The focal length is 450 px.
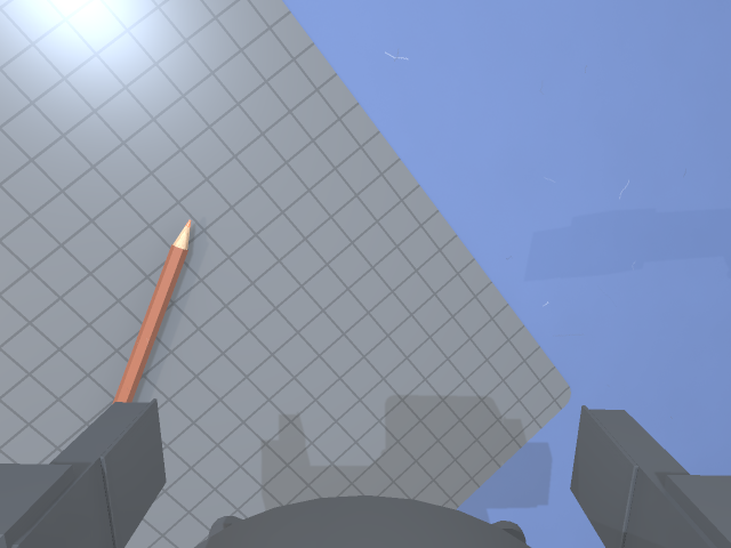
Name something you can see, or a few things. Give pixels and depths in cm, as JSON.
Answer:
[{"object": "pencil", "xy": [153, 317], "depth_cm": 19.8}]

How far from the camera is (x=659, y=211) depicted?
258 mm

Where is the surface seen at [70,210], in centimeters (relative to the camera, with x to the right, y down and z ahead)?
(-12.5, -2.7, 19.1)

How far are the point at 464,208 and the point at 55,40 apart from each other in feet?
0.631

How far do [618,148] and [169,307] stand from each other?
0.246 m

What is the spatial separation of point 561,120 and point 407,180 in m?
0.091

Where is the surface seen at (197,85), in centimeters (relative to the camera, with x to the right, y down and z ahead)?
(-7.3, -8.2, 19.6)

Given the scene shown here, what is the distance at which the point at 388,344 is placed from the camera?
0.758 ft

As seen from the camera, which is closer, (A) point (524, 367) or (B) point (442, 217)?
(B) point (442, 217)

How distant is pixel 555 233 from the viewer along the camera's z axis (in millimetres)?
245

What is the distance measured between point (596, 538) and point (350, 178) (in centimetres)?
26.5

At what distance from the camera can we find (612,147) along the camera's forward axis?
0.245 meters

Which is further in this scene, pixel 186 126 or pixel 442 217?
pixel 442 217

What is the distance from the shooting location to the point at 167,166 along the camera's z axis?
0.648 ft

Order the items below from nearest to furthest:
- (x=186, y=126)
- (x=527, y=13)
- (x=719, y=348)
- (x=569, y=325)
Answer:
(x=186, y=126), (x=527, y=13), (x=569, y=325), (x=719, y=348)

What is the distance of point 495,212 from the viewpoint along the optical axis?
9.26 inches

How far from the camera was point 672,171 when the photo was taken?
0.256 m

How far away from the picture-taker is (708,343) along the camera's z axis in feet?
0.912
